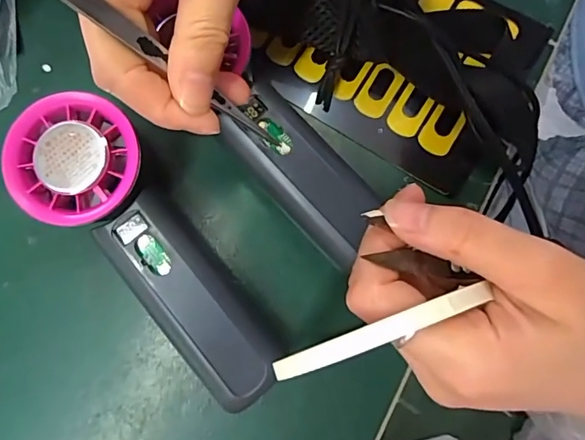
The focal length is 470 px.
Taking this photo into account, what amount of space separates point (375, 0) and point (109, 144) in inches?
5.55

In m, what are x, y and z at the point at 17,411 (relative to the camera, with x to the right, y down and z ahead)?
(-0.134, 0.091, 0.232)

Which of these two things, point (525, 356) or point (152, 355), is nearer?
point (525, 356)

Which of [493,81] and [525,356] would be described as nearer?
[525,356]

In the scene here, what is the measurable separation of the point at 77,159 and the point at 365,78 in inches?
6.10

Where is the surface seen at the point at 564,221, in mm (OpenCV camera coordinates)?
(201, -2, 374)

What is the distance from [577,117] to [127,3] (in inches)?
12.56

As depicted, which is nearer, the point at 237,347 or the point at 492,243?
the point at 492,243

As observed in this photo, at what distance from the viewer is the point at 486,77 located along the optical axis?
0.245 metres

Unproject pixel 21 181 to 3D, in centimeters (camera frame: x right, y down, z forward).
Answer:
(-11.8, -1.7, 19.2)

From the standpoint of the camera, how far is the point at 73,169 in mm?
193

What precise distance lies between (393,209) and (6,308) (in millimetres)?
204

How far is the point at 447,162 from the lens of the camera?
0.832 ft

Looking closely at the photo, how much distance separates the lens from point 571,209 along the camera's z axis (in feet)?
1.207

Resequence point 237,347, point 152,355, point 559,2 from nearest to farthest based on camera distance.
point 237,347 < point 152,355 < point 559,2

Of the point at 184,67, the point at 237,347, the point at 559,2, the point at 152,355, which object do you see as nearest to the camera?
the point at 184,67

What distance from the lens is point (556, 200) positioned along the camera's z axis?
370 mm

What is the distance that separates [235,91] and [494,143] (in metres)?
0.149

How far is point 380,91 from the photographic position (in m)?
0.261

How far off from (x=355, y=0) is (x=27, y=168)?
16.9 centimetres

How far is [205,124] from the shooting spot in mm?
163

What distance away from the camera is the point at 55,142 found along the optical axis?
191 millimetres

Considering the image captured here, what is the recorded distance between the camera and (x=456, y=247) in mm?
165
